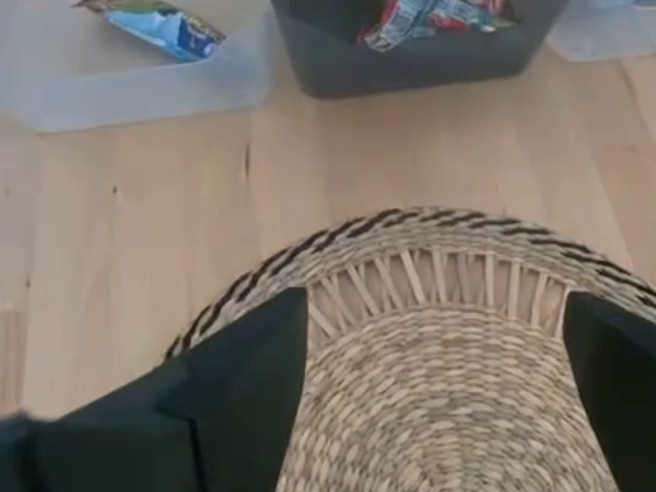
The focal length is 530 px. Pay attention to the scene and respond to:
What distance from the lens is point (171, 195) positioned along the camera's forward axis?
352 mm

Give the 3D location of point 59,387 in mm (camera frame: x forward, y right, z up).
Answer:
(308, -146, -77)

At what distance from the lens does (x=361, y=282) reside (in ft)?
1.035

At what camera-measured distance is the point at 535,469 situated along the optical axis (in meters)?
0.266

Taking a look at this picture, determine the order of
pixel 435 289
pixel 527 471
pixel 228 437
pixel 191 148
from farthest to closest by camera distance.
pixel 191 148 → pixel 435 289 → pixel 527 471 → pixel 228 437

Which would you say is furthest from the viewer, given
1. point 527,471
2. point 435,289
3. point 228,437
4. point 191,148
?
point 191,148

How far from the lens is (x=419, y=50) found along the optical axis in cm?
33.0

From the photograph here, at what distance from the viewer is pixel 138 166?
0.361 m

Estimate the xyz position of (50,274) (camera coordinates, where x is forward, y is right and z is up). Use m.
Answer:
(0.334, -0.165, -0.017)

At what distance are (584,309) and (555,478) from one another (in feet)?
0.714

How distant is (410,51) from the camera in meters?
0.330

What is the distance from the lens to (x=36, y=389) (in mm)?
308

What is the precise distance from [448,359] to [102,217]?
231 millimetres

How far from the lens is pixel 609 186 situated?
1.111 ft

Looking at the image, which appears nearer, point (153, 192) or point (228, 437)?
point (228, 437)

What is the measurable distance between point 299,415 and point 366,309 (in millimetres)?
69

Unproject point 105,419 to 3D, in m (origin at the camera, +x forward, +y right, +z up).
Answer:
(0.059, -0.023, -0.018)

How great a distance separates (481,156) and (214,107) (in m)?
0.187

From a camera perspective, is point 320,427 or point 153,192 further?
point 153,192

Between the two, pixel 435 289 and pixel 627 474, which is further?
pixel 435 289

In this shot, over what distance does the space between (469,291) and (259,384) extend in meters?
0.252

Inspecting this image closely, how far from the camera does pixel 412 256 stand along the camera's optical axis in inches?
12.68

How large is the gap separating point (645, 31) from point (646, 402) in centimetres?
38.0
